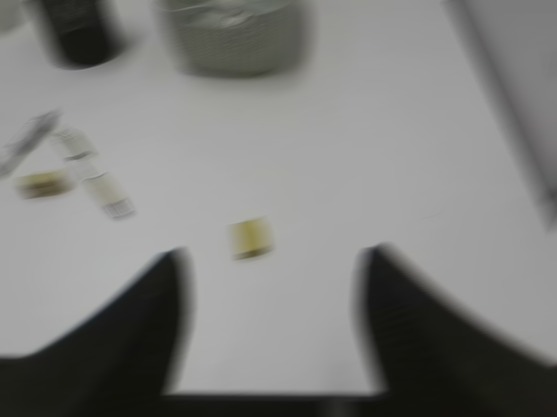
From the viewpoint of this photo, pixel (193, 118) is 48.1 cm away.
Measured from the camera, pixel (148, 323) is 8.7 cm away.
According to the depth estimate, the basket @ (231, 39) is 47.7 cm from the camera.
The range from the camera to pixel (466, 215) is 40.7 cm.
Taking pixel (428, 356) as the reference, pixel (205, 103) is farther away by 42.1 cm.
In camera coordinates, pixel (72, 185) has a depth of 42.0 cm.
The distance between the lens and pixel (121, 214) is 39.7 cm.
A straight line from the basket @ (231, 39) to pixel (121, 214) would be 22.6 cm long.
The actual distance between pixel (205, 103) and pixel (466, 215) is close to 30.5 cm.
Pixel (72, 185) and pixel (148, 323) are 37.8 cm apart.
